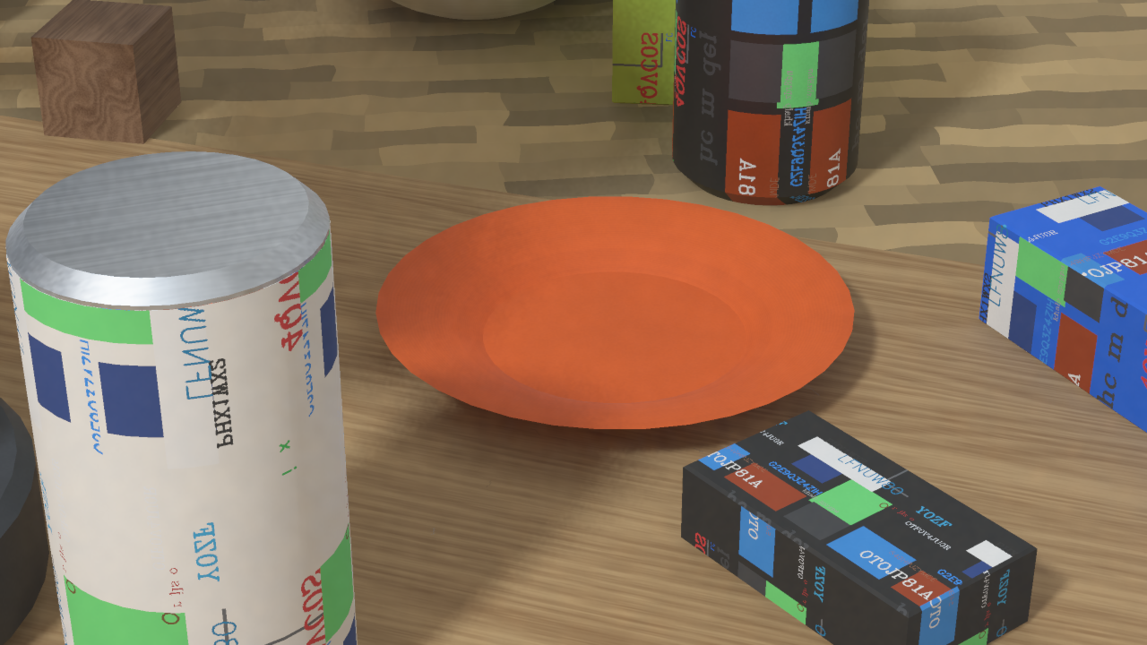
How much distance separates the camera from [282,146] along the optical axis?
75.3 centimetres

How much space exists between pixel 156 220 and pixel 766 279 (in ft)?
0.841

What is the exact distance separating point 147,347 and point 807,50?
32.4cm

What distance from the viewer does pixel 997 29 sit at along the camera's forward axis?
0.850 metres

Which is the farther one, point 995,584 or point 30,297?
point 995,584

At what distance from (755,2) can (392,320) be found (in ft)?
0.526

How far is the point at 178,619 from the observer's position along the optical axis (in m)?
0.445

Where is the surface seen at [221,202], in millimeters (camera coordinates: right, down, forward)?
(-73, -25, 437)

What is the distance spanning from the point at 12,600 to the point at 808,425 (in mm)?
203

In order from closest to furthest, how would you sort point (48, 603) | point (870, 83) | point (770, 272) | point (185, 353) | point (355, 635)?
1. point (185, 353)
2. point (355, 635)
3. point (48, 603)
4. point (770, 272)
5. point (870, 83)

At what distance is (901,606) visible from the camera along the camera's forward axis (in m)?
0.480

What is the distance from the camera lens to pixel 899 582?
1.600ft

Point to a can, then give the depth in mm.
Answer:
(186, 402), 419 mm

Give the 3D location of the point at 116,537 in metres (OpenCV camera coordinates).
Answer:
(-0.094, 0.044, 0.437)

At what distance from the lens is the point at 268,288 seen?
0.417 m

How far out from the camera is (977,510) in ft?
1.817

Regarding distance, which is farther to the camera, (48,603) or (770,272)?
(770,272)

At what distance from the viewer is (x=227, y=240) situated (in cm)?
42.3

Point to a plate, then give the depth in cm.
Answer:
(615, 313), 63.7 cm
